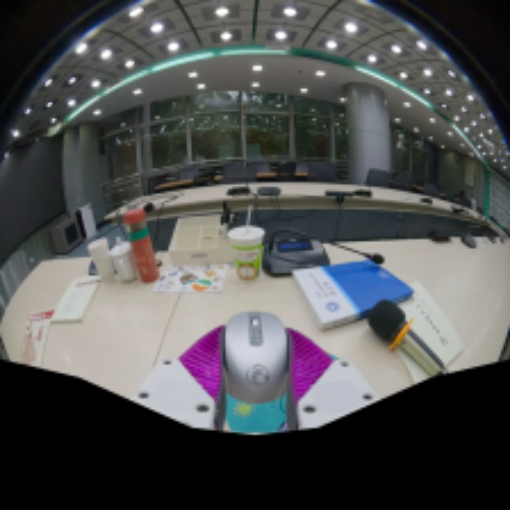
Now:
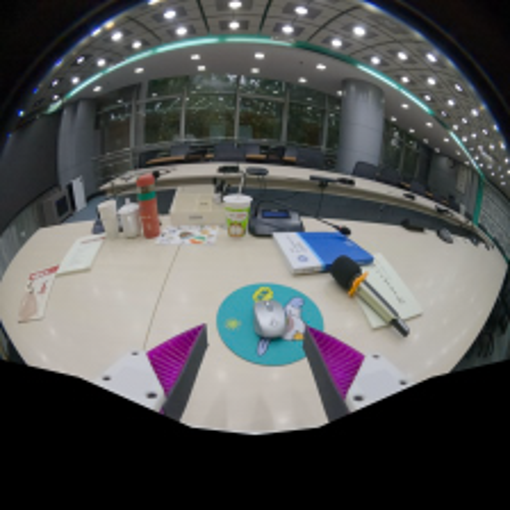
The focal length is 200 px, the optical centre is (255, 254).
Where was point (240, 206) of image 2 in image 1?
[249, 242]
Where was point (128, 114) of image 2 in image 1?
[134, 139]
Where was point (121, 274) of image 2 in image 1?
[114, 331]
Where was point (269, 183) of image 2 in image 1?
[283, 203]
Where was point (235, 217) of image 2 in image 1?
[245, 257]
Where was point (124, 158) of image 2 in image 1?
[134, 183]
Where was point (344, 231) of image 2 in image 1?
[377, 259]
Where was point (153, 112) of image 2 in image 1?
[159, 135]
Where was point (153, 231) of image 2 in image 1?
[150, 274]
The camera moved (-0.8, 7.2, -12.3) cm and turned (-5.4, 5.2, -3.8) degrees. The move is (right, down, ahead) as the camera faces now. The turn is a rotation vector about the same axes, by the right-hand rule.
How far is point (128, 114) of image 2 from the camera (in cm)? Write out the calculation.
Match in image 1: (134, 139)
Lens distortion: too large to triangulate
Estimated depth ≈ 333.4 cm
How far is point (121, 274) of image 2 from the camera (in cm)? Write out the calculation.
Match in image 1: (114, 331)
Lens distortion: too large to triangulate
Estimated depth ≈ 46.5 cm
